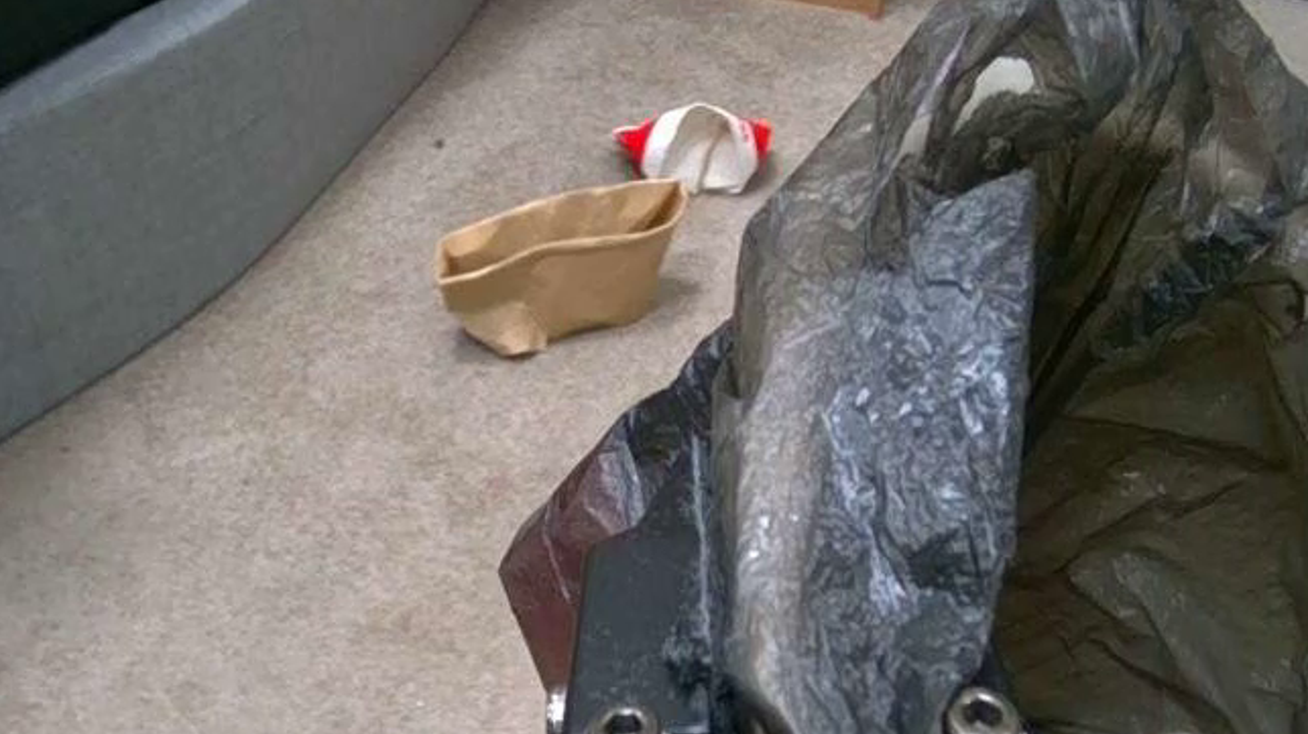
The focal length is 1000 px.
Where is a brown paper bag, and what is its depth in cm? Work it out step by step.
Location: (556, 269)
Edges: (443, 306), (676, 232)
Span in pixels = √((676 − 443)² + (306 − 232)²) = 244 px
True span ≈ 17.4 cm
Distance = focal length × true span / span in pixels = 1000 × 17.4 / 244 = 71.3 cm
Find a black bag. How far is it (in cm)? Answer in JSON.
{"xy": [1003, 369], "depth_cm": 13.3}
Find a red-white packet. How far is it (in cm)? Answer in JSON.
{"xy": [694, 141], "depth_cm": 85.1}
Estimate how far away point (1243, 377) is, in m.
0.195
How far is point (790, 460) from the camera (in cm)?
13.1
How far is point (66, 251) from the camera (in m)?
0.641
